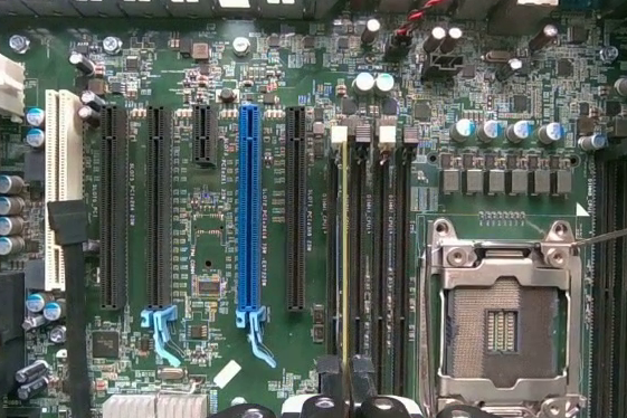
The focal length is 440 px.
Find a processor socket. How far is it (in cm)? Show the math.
Position in the image: (511, 294)
Edge pixels: (440, 330), (581, 326)
Size in pixels = √((581 − 440)² + (330 − 326)²) = 141 px
True size ≈ 6.7 cm
Distance = focal length × true size / size in pixels = 440 × 6.7 / 141 = 20.9 cm
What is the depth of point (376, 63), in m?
0.202
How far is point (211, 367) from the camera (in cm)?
20.2
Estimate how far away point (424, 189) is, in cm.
20.3
